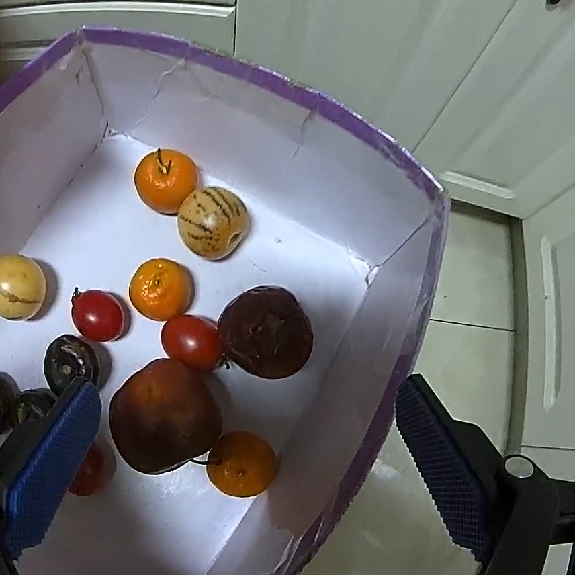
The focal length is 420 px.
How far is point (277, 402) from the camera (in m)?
0.261
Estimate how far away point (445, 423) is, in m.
0.084
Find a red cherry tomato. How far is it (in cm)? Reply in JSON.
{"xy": [99, 319], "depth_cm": 24.6}
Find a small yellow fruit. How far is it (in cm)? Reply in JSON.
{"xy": [13, 285], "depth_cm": 23.3}
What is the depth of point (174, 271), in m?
0.254
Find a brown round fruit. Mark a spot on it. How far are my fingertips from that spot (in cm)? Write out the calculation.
Where the fingertips would meet: pixel (252, 386), depth ≈ 12.9 cm
Brown round fruit: pixel (267, 337), depth ≈ 21.5 cm
Forward = object depth - fingertip depth = 21.5 - 12.9 = 8.6 cm
Right of the fingertips ≈ 0.9 cm
Down from the fingertips ≈ -0.2 cm
Total distance = sqrt(forward^2 + right^2 + down^2) = sqrt(8.6^2 + 0.9^2 + (-0.2)^2) = 8.6 cm
